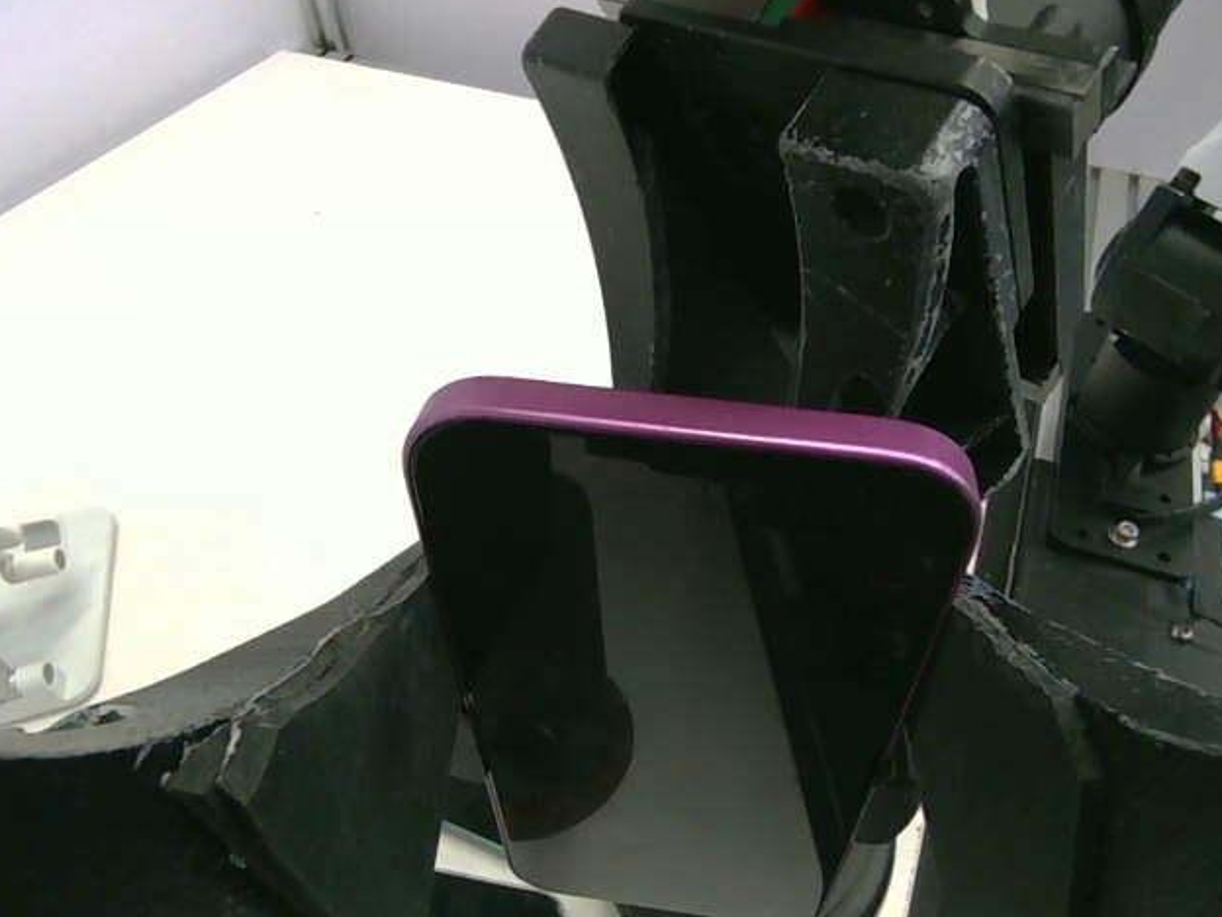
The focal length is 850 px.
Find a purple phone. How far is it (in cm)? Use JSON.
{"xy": [700, 553], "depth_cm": 11.1}
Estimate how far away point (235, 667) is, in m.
0.089
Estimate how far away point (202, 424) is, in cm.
47.2
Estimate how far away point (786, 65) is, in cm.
10.7
